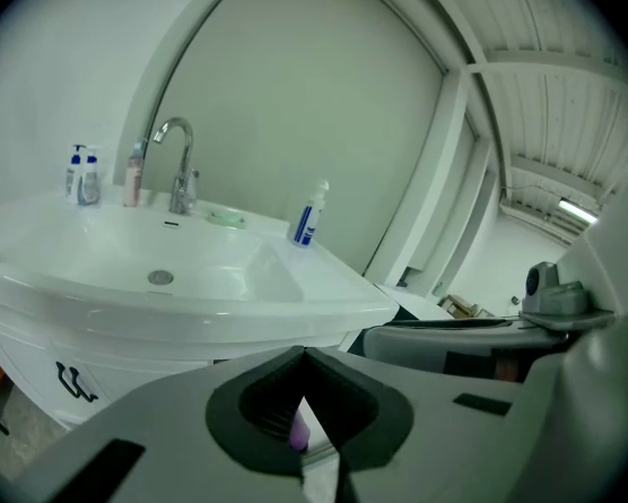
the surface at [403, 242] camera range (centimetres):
121.1
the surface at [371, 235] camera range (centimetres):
126.5
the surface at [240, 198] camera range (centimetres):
73.0
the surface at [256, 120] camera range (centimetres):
61.8
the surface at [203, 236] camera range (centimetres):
43.7
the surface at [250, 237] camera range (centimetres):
51.3
